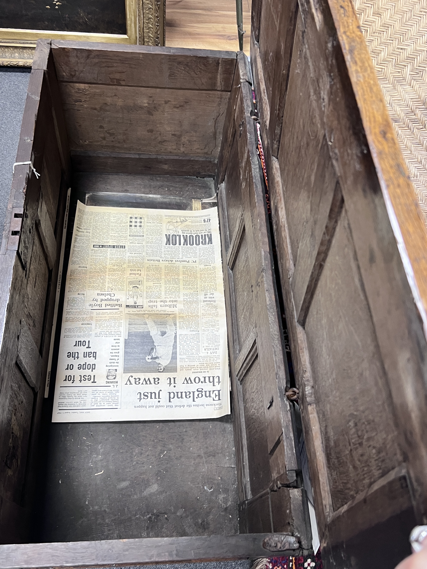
The breadth of the folded newspaper page at pixel [142, 318] is about 0.39 metres.
Looking through the camera, the folded newspaper page at pixel [142, 318] is about 1.55 metres away.
